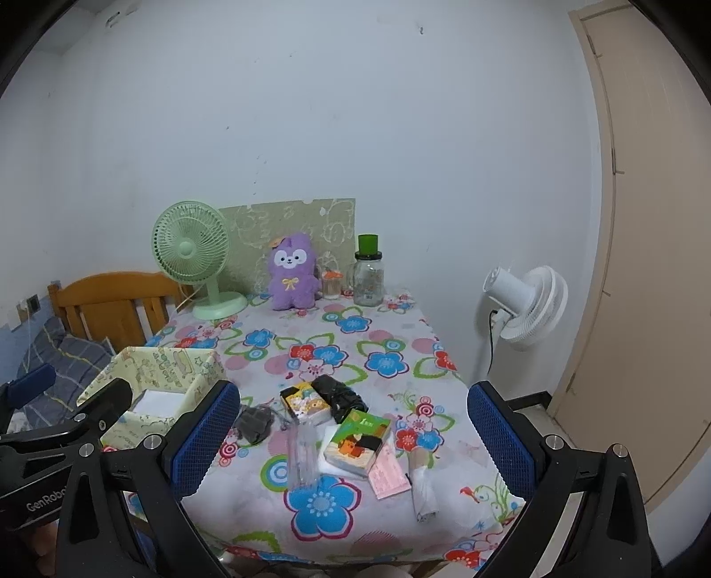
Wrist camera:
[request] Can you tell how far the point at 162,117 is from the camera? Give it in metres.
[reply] About 0.581 m
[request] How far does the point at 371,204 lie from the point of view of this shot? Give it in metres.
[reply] About 0.776 m
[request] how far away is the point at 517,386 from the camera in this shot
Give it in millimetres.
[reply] About 1127 mm
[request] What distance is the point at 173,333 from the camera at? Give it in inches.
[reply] About 23.9 in
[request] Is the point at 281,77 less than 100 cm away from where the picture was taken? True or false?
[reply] True
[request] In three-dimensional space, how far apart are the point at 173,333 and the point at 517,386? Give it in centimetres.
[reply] About 141.7 cm
